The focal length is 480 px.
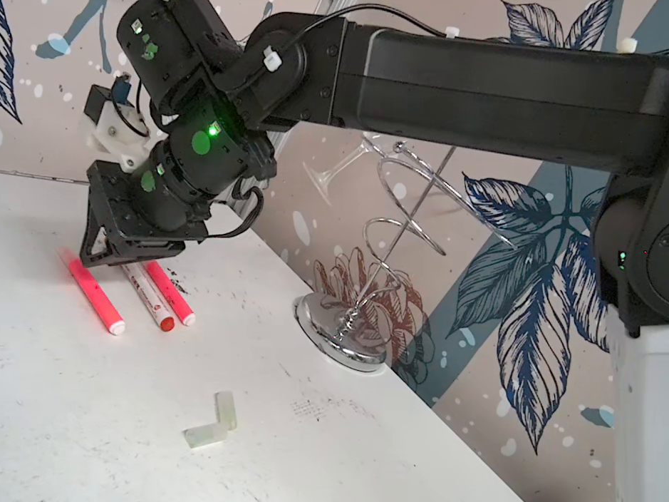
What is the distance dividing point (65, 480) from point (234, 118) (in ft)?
0.854

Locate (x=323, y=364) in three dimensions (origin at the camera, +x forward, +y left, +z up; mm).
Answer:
(621, 18, -140)

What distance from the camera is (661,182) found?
26.6 cm

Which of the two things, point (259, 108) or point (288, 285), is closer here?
point (259, 108)

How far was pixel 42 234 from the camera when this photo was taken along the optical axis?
49.3cm

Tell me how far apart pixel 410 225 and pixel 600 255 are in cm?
46.0

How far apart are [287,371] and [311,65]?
13.65 inches

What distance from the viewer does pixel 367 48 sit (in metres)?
0.307

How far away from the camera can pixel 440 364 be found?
763 millimetres

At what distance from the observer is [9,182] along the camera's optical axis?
1.769 ft

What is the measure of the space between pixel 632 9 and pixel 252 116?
54.1cm

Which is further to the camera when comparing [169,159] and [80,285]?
[80,285]

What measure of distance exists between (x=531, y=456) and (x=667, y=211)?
1.742ft

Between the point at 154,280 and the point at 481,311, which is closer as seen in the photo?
the point at 154,280

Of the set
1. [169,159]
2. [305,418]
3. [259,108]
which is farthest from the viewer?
[305,418]

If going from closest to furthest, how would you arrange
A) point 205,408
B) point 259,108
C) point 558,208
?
1. point 259,108
2. point 205,408
3. point 558,208

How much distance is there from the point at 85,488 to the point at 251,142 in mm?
253

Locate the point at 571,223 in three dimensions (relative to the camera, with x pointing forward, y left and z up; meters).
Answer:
(0.677, -0.297, 0.028)

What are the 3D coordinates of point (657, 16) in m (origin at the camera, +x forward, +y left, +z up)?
(0.639, -0.359, 0.243)

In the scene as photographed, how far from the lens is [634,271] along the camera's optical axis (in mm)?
273

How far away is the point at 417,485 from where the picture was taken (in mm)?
525

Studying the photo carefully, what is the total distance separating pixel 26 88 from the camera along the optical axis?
1.876 ft

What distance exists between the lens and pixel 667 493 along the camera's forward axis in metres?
0.300
